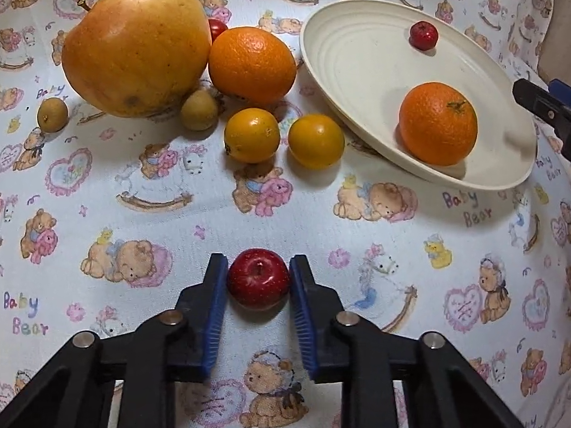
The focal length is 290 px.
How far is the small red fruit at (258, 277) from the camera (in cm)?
11.7
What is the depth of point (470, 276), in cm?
12.3
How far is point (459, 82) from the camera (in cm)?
19.1
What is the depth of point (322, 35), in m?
0.192
